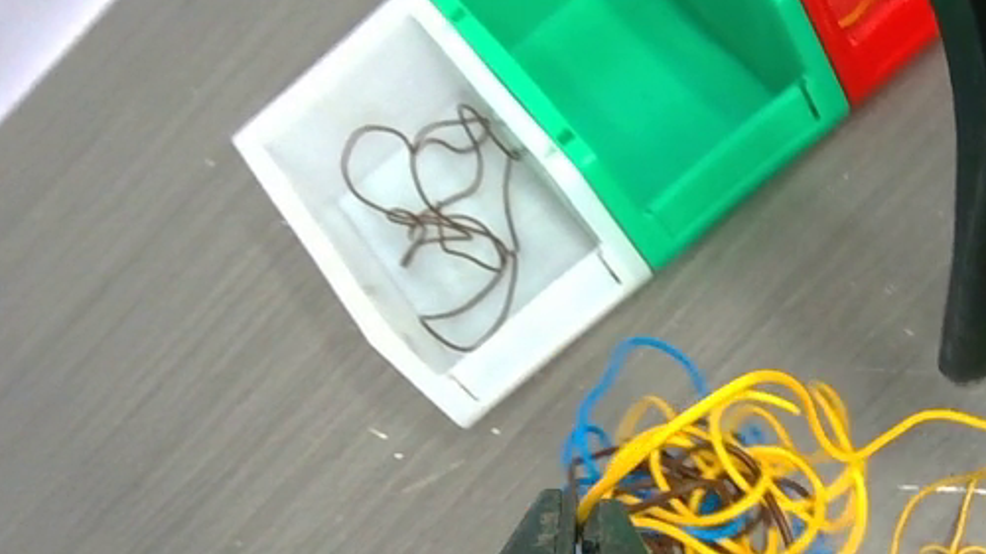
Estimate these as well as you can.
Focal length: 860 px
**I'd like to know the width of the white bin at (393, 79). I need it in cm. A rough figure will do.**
Approx. 12 cm.

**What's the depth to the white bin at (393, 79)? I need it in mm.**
Approx. 438 mm.

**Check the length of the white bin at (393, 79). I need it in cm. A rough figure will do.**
Approx. 19 cm.

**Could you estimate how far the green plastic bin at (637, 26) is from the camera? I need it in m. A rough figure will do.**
Approx. 0.47 m.

